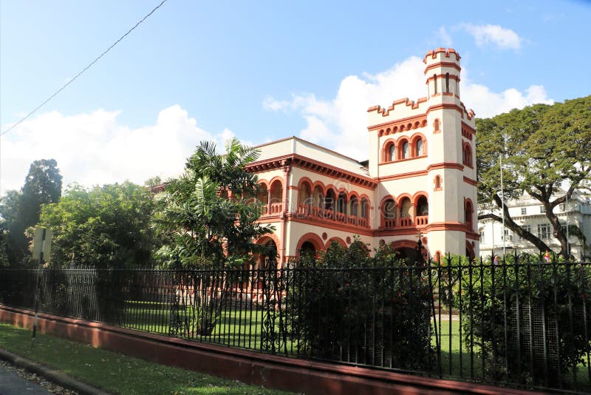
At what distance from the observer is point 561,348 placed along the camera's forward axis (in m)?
5.36

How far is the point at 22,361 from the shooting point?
8.09m

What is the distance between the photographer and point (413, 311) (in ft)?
20.0

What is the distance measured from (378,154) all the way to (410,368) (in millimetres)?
23921

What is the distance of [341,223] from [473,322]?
796 inches

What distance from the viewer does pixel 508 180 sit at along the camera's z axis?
31406mm

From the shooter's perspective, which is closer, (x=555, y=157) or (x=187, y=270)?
(x=187, y=270)

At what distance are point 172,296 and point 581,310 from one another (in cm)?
657

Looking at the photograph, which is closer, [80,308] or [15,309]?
[80,308]

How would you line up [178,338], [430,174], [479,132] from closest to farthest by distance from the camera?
1. [178,338]
2. [430,174]
3. [479,132]

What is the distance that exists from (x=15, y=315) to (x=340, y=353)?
12.3 meters

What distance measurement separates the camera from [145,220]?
2061 centimetres

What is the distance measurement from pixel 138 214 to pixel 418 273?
16.8 m

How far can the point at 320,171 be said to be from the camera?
25078 millimetres

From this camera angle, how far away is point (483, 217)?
34688mm

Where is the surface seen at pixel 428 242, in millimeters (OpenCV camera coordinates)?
(7431, 2546, 25562)

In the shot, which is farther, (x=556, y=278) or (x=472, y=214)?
(x=472, y=214)

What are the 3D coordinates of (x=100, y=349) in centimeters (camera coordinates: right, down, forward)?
(-409, 318, 955)

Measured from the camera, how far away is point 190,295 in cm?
845

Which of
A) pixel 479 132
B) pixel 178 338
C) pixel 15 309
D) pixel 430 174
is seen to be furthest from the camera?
pixel 479 132

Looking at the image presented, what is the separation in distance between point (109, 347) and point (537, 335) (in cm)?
803

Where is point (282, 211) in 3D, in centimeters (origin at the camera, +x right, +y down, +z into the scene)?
(-66, 70, 2334)

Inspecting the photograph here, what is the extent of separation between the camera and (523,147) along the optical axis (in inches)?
1219
